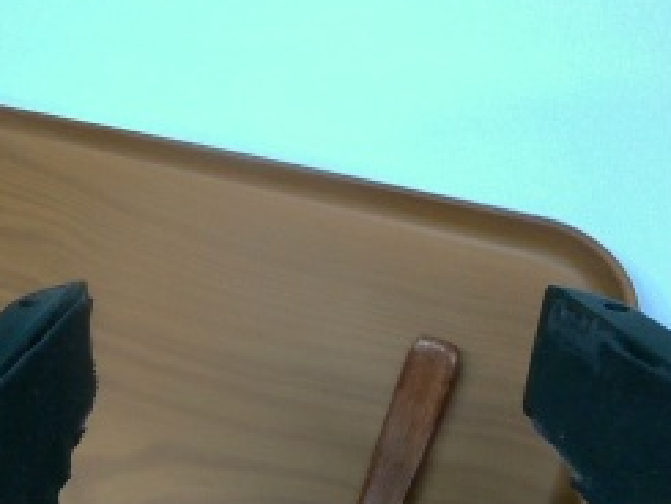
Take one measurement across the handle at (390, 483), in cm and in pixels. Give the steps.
Actual size: about 1.3 cm
Edges: (369, 476), (410, 491)
Size in the image = sqrt((410 - 369)^2 + (491 - 476)^2) = 44 px
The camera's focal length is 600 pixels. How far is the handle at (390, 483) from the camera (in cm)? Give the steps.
Distance from the camera = focal length * actual size / size in the image = 600 * 1.3 / 44 = 17.7 cm
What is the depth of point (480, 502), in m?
0.172
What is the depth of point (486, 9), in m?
0.275
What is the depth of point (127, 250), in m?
0.260
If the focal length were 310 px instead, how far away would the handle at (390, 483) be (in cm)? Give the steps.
Distance from the camera = focal length * actual size / size in the image = 310 * 1.3 / 44 = 9.2 cm
